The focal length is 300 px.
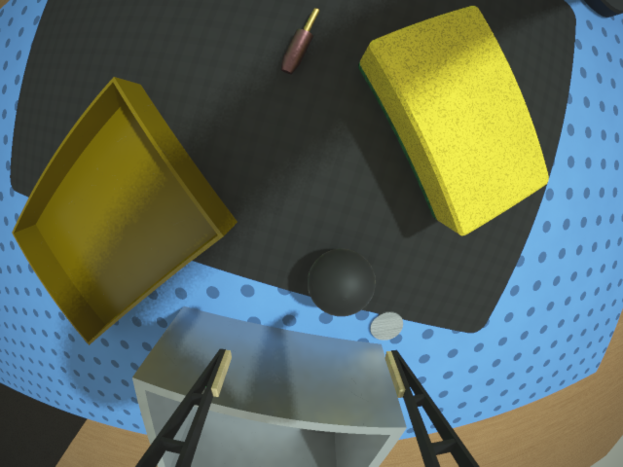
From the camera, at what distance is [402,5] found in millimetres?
140

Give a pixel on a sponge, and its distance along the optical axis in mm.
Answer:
(457,117), 124 mm

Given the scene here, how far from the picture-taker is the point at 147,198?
17.4 centimetres

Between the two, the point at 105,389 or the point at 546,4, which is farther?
the point at 105,389

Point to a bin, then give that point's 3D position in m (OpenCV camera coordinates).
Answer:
(273, 394), at (-0.021, 0.087, 0.142)

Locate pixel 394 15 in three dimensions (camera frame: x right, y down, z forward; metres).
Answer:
(0.051, -0.135, 0.143)

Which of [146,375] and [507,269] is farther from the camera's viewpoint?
[507,269]

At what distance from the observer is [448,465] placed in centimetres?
148.6

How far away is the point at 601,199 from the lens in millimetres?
172

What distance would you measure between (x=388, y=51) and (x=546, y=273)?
0.214m

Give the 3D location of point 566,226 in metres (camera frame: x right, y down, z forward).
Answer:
(0.210, -0.006, 0.180)

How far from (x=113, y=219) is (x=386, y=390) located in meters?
0.216

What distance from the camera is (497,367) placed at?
0.219 meters

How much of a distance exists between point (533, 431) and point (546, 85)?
2580 mm

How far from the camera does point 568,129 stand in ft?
0.519

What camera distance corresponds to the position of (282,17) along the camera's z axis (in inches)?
5.70

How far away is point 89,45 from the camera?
143 millimetres

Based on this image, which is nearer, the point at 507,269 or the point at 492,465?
the point at 507,269

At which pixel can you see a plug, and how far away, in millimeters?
(299, 45), 141 millimeters

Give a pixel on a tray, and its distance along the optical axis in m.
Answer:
(117, 211), 0.176 m

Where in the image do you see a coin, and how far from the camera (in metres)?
(386, 325), 0.200 metres

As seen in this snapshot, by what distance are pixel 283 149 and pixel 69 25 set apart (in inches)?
8.39
